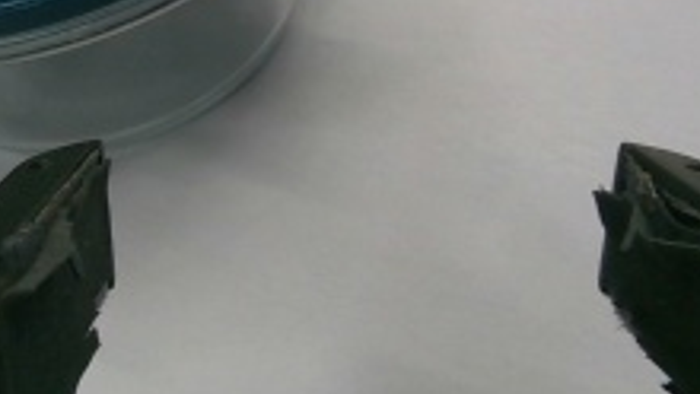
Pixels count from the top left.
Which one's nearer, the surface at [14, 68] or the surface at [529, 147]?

The surface at [14, 68] is closer to the camera.

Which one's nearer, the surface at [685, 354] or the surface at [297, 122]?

The surface at [685, 354] is closer to the camera.

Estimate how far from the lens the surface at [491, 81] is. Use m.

I'd estimate 0.192 m.

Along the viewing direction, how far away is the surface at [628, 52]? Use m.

It's roughly 0.196 m from the lens.

